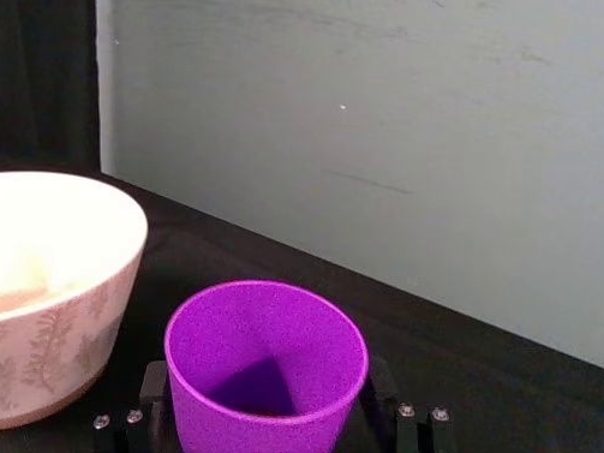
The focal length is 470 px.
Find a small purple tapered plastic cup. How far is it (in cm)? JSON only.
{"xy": [267, 361], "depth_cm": 16.1}
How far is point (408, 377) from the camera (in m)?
0.26
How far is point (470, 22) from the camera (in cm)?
51.5
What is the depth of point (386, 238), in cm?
66.0
